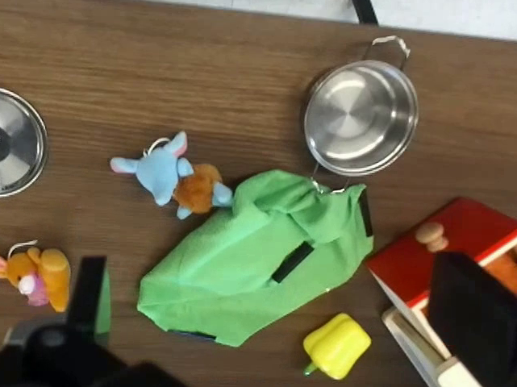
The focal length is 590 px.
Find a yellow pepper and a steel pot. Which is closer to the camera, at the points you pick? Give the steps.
Yellow pepper: pixel (337, 345), depth ≈ 59.9 cm
Steel pot: pixel (362, 118), depth ≈ 53.0 cm
Depths: 53.0 < 59.9
Closer: steel pot
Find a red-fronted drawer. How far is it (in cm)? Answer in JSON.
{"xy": [463, 230], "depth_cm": 55.1}
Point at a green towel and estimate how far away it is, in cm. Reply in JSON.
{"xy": [236, 274], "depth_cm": 57.1}
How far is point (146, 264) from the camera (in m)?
0.56
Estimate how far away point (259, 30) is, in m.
0.51
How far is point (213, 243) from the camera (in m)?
0.55
